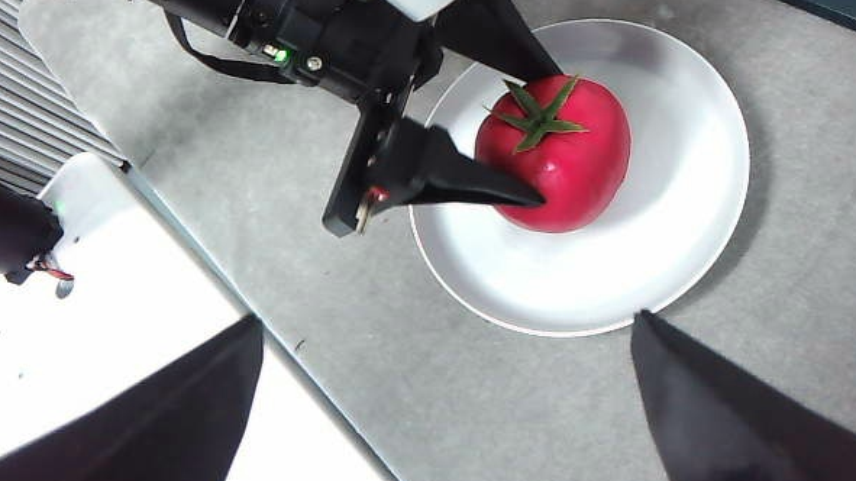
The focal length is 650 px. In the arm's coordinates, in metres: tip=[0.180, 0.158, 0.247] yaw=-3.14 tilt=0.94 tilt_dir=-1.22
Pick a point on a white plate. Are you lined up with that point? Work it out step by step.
White plate: at (578, 283)
Spot straight below the gripper: (649, 450)
Error right in the picture ≈ -0.023 m
Error up in the picture ≈ 0.080 m
Picture right, in the arm's axes = (cos(yaw), sin(yaw)) = (cos(-3.14), sin(-3.14)) = (-1.000, -0.002)
Picture up, in the arm's axes = (-sin(yaw), cos(yaw)) = (0.002, -1.000)
Move = error right × picture right + error up × picture up = -0.023 × (-1.000, -0.002) + 0.080 × (0.002, -1.000) = (0.023, -0.080) m
New position = tip + move = (0.180, 0.158) + (0.023, -0.080) = (0.203, 0.078) m
Distance to move = √(0.023² + (-0.080)²) = 0.083 m
Lined up (within 0.02 m)? 0.083 ≥ 0.02, so no
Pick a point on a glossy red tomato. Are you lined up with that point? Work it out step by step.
Glossy red tomato: at (556, 134)
Spot straight below the gripper: (649, 450)
Error right in the picture ≈ -0.009 m
Error up in the picture ≈ 0.123 m
Picture right, in the arm's axes = (cos(yaw), sin(yaw)) = (cos(-3.14), sin(-3.14)) = (-1.000, -0.002)
Picture up, in the arm's axes = (-sin(yaw), cos(yaw)) = (0.002, -1.000)
Move = error right × picture right + error up × picture up = -0.009 × (-1.000, -0.002) + 0.123 × (0.002, -1.000) = (0.009, -0.123) m
New position = tip + move = (0.180, 0.158) + (0.009, -0.123) = (0.189, 0.035) m
Distance to move = √(0.009² + (-0.123)²) = 0.123 m
Lined up (within 0.02 m)? 0.123 ≥ 0.02, so no
